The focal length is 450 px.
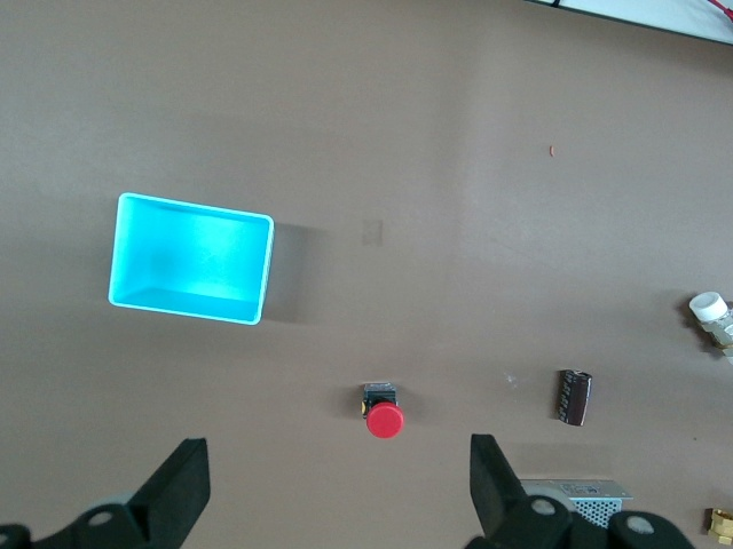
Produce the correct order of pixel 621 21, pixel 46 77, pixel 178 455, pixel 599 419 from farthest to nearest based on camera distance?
pixel 599 419, pixel 621 21, pixel 46 77, pixel 178 455

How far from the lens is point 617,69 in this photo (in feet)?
1.689

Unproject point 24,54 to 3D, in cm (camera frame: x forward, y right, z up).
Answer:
(45.8, -35.8, 23.4)

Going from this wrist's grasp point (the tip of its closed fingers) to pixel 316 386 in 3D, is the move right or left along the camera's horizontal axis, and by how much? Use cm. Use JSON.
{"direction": "left", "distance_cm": 5.3}

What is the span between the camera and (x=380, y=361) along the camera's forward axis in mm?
529

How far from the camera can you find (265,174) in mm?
493

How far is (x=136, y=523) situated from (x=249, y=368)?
42.3 cm

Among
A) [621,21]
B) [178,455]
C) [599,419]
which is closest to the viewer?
[178,455]

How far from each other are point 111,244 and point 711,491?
2.679 feet

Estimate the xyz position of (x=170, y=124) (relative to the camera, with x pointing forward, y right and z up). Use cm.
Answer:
(47.8, -21.7, 16.9)

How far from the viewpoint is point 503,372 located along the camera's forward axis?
545 millimetres

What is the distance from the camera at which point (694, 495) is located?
0.589 metres

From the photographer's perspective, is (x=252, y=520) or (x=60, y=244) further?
(x=252, y=520)

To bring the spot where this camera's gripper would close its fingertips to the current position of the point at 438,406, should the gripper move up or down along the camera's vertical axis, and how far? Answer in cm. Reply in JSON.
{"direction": "down", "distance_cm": 9.3}

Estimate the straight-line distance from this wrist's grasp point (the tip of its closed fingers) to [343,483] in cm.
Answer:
42.3

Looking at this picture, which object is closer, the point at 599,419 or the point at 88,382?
the point at 88,382

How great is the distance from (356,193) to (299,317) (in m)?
0.156

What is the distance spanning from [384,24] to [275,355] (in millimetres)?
392

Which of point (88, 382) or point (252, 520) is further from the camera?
point (252, 520)

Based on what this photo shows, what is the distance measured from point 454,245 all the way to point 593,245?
0.571 feet

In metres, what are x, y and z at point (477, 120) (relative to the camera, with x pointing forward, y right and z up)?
(0.507, 0.123, 0.182)

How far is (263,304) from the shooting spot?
50.8 cm

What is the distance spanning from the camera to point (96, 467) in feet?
1.682

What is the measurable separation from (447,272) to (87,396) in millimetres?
438

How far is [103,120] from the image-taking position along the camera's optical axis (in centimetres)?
47.2

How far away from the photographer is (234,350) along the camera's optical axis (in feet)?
1.679

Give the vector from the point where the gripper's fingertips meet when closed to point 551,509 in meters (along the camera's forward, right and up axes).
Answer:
(-0.061, 0.053, 0.008)
